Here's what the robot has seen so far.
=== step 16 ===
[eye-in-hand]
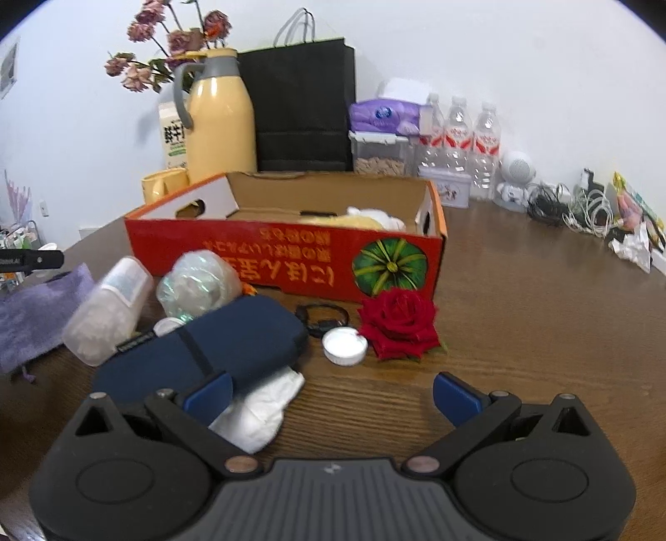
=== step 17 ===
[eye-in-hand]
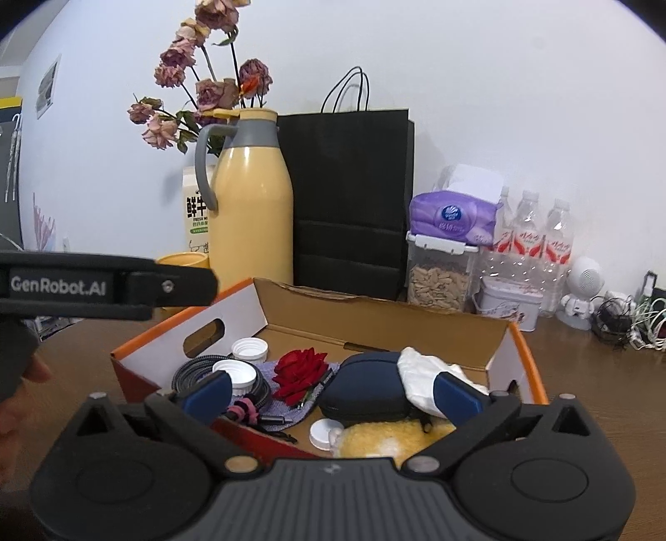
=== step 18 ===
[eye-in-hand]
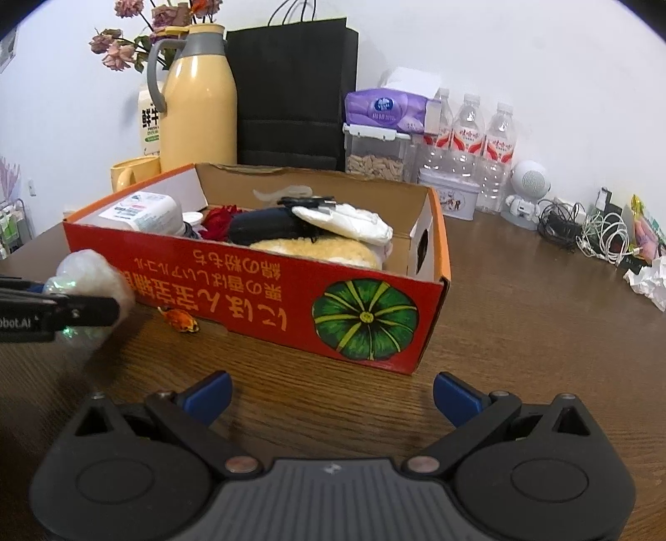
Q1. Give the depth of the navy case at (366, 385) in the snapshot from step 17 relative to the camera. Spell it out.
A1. eight inches

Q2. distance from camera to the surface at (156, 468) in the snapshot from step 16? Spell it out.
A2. two inches

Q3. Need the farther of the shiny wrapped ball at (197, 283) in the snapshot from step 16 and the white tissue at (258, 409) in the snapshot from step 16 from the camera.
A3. the shiny wrapped ball

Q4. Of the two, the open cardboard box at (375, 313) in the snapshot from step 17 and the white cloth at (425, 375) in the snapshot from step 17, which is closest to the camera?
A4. the white cloth

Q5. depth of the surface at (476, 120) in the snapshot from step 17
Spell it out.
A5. eighteen inches

